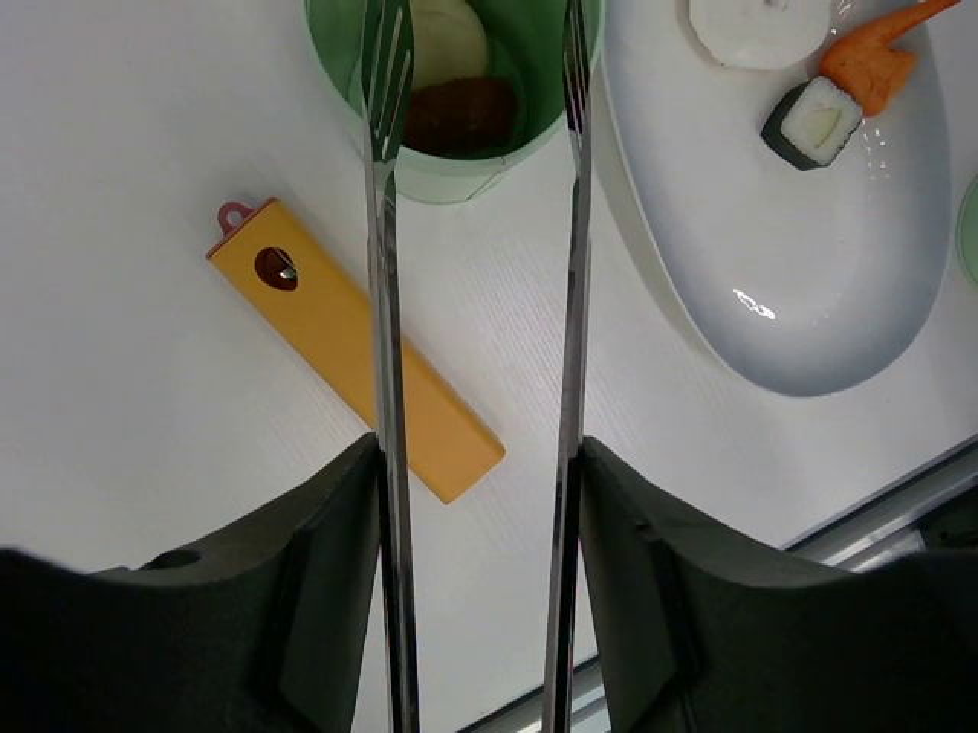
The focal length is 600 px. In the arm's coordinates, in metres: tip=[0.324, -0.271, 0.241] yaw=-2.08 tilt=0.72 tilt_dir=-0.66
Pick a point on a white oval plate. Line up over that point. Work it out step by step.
White oval plate: at (806, 274)
Going straight down, the gripper lands at: (438, 346)
Gap right in the image ≈ 0.238 m
Gap up in the image ≈ 0.049 m
Image right, in the arm's axes = (cos(yaw), sin(yaw)) = (cos(-2.08), sin(-2.08)) = (-0.487, -0.873)
Image up, in the arm's axes = (-sin(yaw), cos(yaw)) = (0.873, -0.487)
Move = gap right * image right + gap up * image up = 0.238 * (-0.487, -0.873) + 0.049 * (0.873, -0.487) = (-0.073, -0.232) m
Target = tip + move = (0.324, -0.271) + (-0.073, -0.232) = (0.251, -0.503) m
Distance to move = sqrt((-0.073)^2 + (-0.232)^2) = 0.243 m
Already lined up (within 0.02 m)? 0.243 >= 0.02, so no
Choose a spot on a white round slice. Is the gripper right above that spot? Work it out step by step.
White round slice: at (749, 34)
Going straight down, the gripper lands at: (438, 346)
Gap right in the image ≈ 0.176 m
Gap up in the image ≈ 0.185 m
Image right, in the arm's axes = (cos(yaw), sin(yaw)) = (cos(-2.08), sin(-2.08)) = (-0.487, -0.873)
Image up, in the arm's axes = (-sin(yaw), cos(yaw)) = (0.873, -0.487)
Move = gap right * image right + gap up * image up = 0.176 * (-0.487, -0.873) + 0.185 * (0.873, -0.487) = (0.076, -0.244) m
Target = tip + move = (0.324, -0.271) + (0.076, -0.244) = (0.400, -0.515) m
Distance to move = sqrt(0.076^2 + (-0.244)^2) = 0.256 m
Lined up (within 0.02 m)? 0.256 >= 0.02, so no
